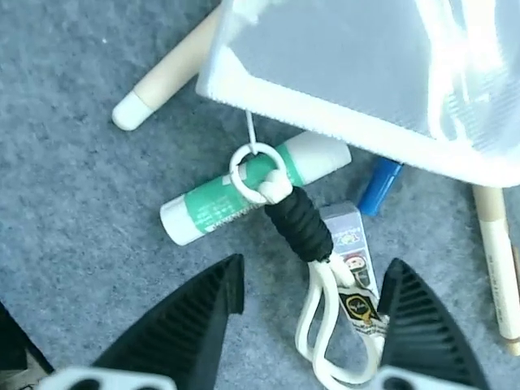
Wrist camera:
Measured end to end, the pen at x=166, y=76 is approximately 53 mm.
The marker at x=377, y=185 is at a depth of 158 mm.
